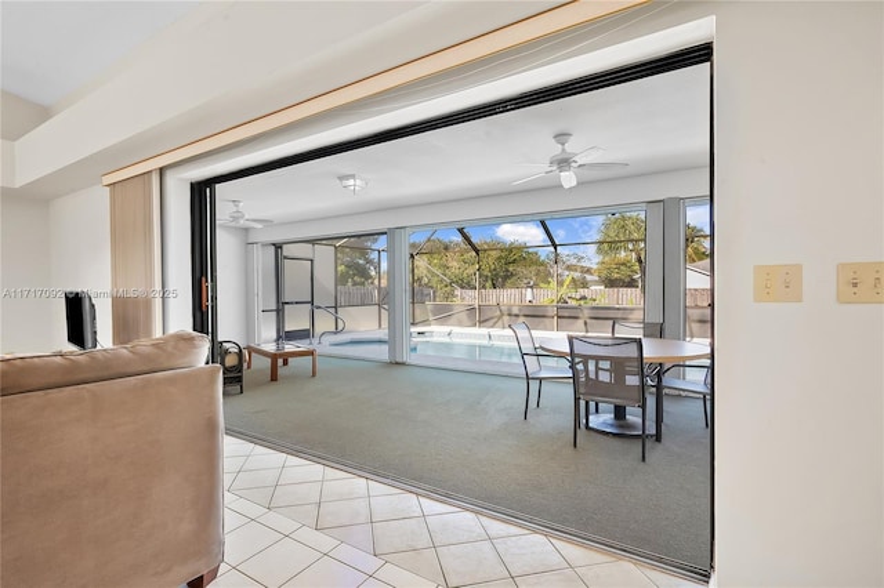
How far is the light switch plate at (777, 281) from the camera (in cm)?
127.9
